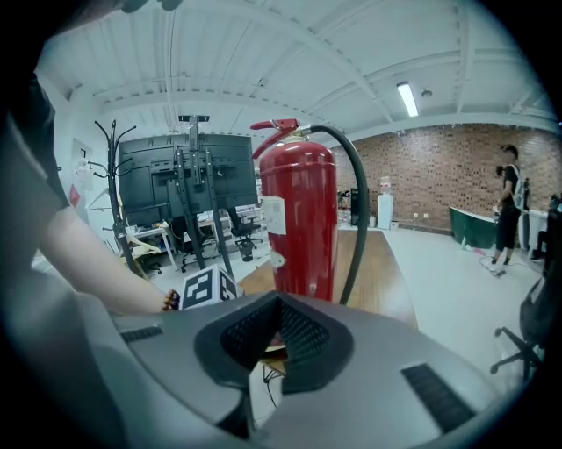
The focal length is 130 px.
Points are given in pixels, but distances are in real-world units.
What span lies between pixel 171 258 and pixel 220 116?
121.38 inches

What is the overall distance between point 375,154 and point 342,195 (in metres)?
1.48

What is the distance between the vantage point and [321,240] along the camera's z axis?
0.19 metres

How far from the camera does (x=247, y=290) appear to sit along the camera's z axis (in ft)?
1.45

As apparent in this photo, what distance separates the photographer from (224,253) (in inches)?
41.38

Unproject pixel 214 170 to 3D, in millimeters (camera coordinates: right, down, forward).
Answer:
(-534, -426, 982)

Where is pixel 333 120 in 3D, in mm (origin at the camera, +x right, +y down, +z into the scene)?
(1427, -2739, 2899)

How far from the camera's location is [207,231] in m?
2.65

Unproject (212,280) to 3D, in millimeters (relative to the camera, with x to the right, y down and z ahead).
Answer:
(-94, 80, 163)

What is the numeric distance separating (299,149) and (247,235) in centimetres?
285.3

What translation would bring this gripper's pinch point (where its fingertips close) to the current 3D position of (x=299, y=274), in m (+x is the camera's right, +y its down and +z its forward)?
(0.037, 0.029, 0.091)

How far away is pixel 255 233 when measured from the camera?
351.2cm

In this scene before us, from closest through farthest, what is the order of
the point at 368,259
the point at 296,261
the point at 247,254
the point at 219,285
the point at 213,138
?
1. the point at 219,285
2. the point at 296,261
3. the point at 368,259
4. the point at 213,138
5. the point at 247,254

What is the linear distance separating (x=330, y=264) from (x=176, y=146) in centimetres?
129.7

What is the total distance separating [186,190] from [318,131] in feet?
3.51

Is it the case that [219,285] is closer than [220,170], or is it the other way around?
[219,285]

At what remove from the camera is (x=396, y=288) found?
32.5 centimetres

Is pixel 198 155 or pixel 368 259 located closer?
pixel 368 259

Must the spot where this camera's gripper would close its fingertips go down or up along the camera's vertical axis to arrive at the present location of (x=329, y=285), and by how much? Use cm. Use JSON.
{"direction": "down", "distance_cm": 6.0}

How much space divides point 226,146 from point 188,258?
239.9cm

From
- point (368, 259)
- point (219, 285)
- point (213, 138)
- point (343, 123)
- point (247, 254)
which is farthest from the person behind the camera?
point (343, 123)

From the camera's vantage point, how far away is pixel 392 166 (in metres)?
2.58

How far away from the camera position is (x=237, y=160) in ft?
3.77

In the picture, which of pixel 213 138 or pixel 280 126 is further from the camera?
pixel 213 138

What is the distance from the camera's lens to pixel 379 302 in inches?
11.84

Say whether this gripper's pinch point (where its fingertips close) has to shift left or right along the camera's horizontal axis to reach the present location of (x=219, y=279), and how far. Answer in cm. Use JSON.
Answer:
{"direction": "left", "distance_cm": 7.7}

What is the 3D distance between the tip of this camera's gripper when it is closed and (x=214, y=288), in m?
0.10
